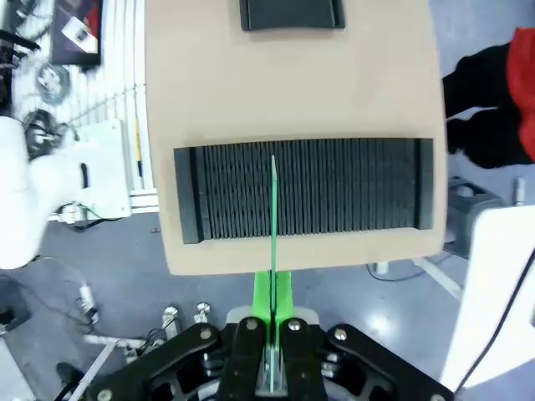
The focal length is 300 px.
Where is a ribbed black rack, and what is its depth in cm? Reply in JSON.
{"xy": [351, 187], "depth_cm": 54.7}
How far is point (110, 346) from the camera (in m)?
1.648
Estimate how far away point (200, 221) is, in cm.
55.2
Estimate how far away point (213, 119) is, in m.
0.538
